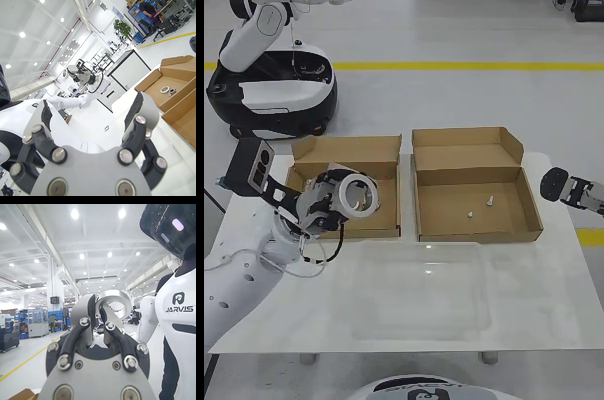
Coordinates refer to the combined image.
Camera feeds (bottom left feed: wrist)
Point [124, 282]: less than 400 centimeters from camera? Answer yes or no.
no
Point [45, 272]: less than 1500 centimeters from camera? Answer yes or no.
yes
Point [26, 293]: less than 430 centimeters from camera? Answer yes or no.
no
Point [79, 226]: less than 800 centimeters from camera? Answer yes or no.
yes
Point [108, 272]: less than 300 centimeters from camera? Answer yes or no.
no
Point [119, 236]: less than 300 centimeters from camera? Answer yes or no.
no
